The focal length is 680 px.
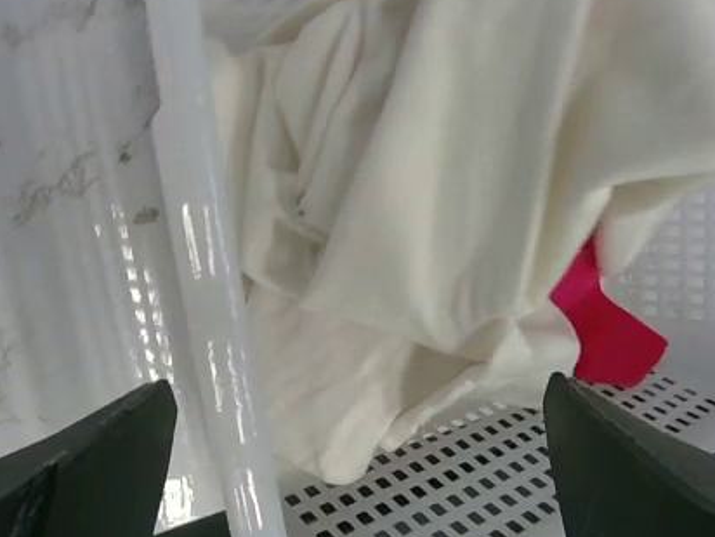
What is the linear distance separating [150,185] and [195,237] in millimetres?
107

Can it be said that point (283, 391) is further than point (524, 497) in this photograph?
No

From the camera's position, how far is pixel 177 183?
18.2 centimetres

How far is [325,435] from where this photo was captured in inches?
10.18

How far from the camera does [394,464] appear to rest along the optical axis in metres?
0.33

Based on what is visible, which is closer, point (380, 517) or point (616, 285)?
point (380, 517)

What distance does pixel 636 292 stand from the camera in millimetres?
447

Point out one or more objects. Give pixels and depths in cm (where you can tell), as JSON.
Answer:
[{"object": "red cloth", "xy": [603, 325], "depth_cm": 38.8}, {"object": "white mesh basket", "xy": [207, 325]}, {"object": "crumpled cream t-shirt", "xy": [493, 153], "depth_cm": 19.4}]

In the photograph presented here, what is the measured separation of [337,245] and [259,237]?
0.03 m

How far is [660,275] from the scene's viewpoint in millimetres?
431

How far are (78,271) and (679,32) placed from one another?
0.22 m

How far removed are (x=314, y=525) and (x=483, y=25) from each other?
8.49 inches

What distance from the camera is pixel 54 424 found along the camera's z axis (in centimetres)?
26.6

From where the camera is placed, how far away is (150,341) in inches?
11.24

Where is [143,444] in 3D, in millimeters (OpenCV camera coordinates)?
(-40, 33, 126)

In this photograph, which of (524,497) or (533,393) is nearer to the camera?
(524,497)

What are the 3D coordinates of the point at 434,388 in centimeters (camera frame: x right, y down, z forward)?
(2.9, 4.6, 25.7)

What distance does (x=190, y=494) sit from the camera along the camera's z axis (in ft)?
0.99
